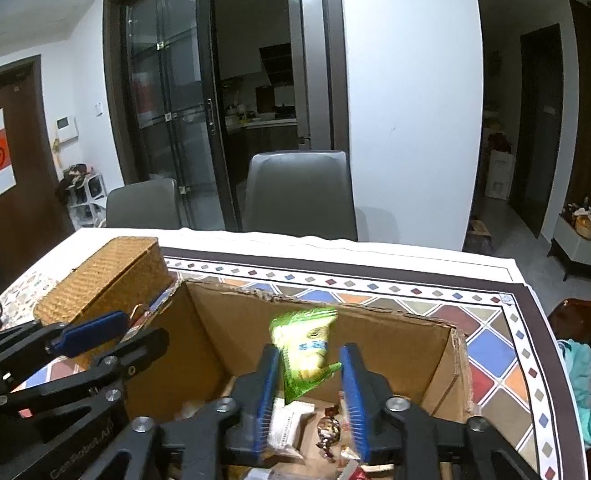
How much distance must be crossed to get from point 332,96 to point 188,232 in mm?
862

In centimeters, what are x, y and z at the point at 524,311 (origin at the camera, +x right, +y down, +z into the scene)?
(38.0, 10.6, 34.1)

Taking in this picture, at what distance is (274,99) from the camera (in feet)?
11.31

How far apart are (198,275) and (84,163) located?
215.3 cm

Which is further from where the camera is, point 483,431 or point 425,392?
point 425,392

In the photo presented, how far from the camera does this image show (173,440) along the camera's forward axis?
59 mm

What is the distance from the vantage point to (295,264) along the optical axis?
20.67 inches

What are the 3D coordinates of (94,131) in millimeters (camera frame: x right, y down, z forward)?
(-1511, -873, 1613)

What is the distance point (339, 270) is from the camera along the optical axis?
49.5 centimetres

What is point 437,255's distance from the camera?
1.677 ft

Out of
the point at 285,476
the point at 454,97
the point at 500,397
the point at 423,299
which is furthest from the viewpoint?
the point at 454,97

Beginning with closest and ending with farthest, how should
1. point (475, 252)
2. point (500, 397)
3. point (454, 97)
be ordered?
point (500, 397), point (454, 97), point (475, 252)

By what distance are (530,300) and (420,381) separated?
345 mm

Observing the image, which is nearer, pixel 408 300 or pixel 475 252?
pixel 408 300

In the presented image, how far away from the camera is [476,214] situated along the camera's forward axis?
2.37m

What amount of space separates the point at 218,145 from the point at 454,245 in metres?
1.39

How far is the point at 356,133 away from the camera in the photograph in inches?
46.39

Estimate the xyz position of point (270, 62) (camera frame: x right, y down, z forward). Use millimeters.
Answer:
(-336, -2255, 3029)

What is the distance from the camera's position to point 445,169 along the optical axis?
3.661 feet

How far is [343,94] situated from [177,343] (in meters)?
1.19

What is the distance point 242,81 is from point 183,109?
229.4 centimetres

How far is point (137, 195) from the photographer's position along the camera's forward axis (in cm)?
87.1

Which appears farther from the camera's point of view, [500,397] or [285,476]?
[500,397]
